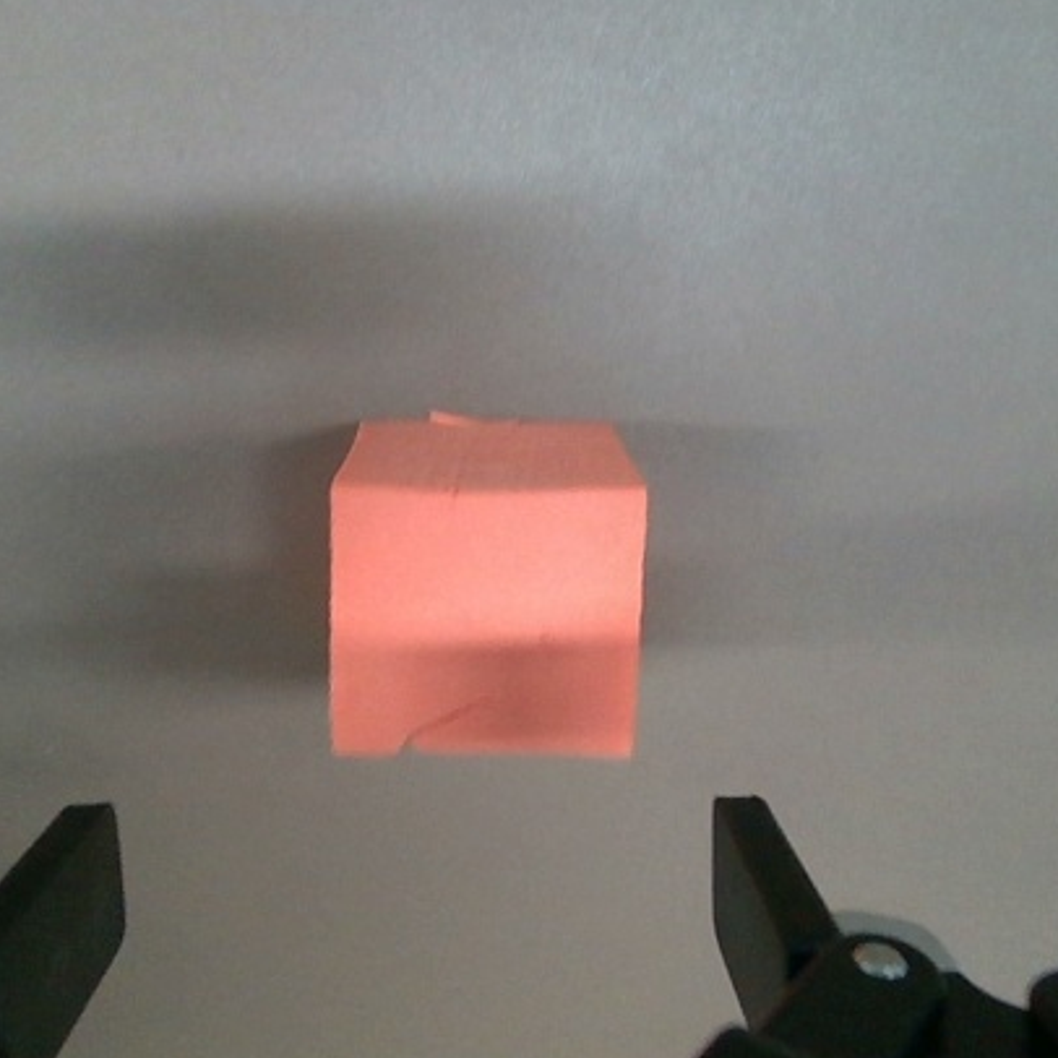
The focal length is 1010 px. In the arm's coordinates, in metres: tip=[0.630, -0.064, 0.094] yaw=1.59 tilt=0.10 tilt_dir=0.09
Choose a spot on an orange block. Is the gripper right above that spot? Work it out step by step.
Orange block: at (488, 543)
Spot straight below the gripper: (428, 721)
Gap right in the image ≈ 0.013 m
Gap up in the image ≈ 0.036 m
Image right, in the arm's axes = (cos(yaw), sin(yaw)) = (cos(1.59), sin(1.59)) = (-0.019, 1.000)
Image up, in the arm's axes = (-sin(yaw), cos(yaw)) = (-1.000, -0.019)
Move = gap right * image right + gap up * image up = 0.013 * (-0.019, 1.000) + 0.036 * (-1.000, -0.019) = (-0.036, 0.012) m
New position = tip + move = (0.630, -0.064) + (-0.036, 0.012) = (0.594, -0.052) m
Distance to move = sqrt((-0.036)^2 + 0.012^2) = 0.038 m
Lined up (within 0.02 m)? 0.038 >= 0.02, so no
